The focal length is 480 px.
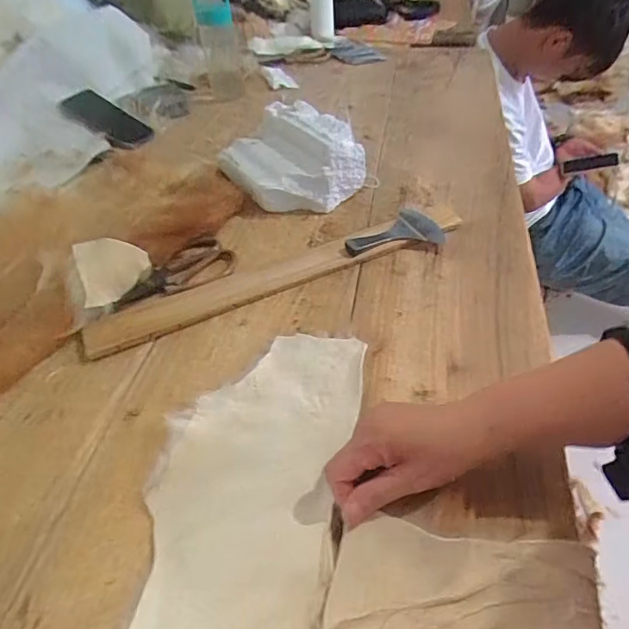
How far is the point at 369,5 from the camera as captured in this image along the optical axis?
4.044 ft

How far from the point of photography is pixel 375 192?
0.732m

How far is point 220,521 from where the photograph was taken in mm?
387

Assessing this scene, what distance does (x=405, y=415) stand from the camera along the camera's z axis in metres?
0.388

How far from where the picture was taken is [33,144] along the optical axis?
0.793 m

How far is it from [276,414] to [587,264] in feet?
4.549

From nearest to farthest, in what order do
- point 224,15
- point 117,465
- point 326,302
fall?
point 117,465, point 326,302, point 224,15

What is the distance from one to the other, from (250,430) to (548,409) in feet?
0.830

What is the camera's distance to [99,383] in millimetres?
497

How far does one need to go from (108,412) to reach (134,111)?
651mm

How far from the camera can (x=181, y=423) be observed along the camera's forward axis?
44.4 centimetres

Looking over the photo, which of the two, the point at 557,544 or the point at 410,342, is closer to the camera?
the point at 557,544

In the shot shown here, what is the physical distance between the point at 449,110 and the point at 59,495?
0.958 metres

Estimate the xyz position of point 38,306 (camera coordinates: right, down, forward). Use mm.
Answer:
(-300, -9, 521)

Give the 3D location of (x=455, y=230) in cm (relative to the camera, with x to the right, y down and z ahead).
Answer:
(18.9, -11.3, 64.4)

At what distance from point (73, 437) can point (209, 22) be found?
0.751 metres

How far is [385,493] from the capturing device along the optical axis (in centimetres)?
36.0

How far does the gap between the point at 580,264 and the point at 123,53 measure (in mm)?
1367

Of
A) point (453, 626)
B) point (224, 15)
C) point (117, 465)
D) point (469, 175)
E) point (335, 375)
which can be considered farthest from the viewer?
point (224, 15)

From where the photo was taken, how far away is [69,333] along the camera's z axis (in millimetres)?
532

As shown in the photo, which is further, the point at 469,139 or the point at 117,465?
the point at 469,139

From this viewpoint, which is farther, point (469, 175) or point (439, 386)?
point (469, 175)

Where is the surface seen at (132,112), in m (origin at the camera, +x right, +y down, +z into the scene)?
(-0.339, -0.376, 0.893)
